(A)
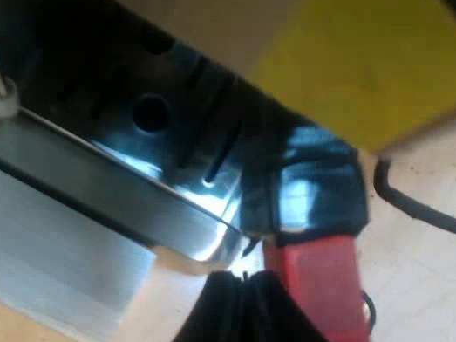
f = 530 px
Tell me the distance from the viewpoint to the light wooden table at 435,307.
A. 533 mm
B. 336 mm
B

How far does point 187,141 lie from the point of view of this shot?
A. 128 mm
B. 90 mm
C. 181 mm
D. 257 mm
D

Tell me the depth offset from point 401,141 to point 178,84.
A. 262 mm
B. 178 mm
B

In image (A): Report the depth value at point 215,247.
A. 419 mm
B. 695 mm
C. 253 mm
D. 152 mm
C

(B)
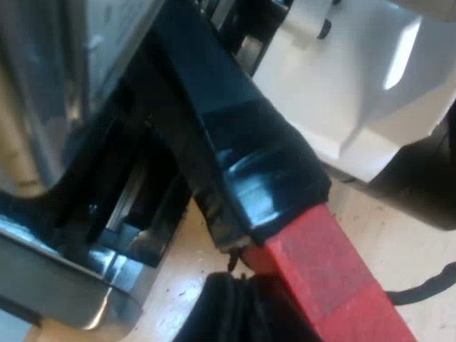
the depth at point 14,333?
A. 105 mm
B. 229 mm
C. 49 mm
B

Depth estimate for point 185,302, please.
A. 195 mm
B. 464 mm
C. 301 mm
C

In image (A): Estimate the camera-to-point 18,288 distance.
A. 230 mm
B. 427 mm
A

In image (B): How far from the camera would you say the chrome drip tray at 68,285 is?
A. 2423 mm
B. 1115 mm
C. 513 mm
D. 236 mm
D

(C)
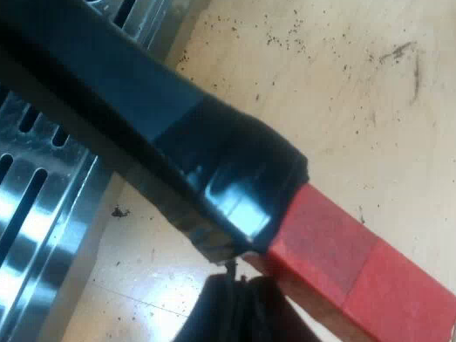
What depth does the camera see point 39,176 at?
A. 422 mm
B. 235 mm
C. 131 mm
B

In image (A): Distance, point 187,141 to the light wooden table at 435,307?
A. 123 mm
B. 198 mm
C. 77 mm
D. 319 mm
B

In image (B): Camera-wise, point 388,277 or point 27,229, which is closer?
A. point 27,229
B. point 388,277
A

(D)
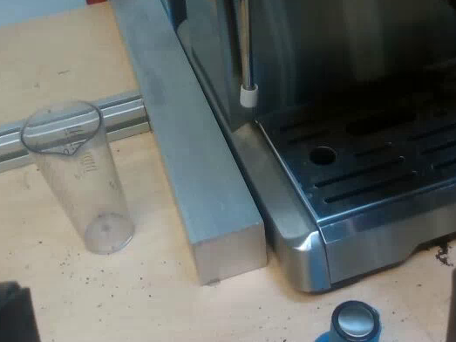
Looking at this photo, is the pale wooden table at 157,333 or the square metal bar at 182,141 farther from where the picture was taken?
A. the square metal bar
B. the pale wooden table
A

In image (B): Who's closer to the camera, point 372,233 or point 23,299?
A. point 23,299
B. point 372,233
A

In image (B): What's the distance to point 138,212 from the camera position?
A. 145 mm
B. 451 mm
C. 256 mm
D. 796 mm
C

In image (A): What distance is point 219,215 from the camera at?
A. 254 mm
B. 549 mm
A

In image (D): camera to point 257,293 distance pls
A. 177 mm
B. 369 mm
B

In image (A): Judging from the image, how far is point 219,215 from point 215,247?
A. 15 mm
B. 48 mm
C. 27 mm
A

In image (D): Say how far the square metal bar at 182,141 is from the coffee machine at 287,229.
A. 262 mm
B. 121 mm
B

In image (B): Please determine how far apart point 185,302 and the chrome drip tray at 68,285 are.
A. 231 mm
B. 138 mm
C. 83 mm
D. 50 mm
C

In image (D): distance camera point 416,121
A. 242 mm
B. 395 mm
B

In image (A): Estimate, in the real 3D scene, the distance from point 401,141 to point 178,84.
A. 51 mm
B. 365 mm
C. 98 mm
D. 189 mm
D

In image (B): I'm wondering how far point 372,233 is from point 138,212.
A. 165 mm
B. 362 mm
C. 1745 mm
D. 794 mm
A

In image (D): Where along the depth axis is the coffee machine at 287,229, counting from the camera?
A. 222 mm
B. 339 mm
B

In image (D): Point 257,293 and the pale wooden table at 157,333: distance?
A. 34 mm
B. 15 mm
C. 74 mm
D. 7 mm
C

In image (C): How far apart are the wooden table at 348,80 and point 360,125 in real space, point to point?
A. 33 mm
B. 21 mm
A

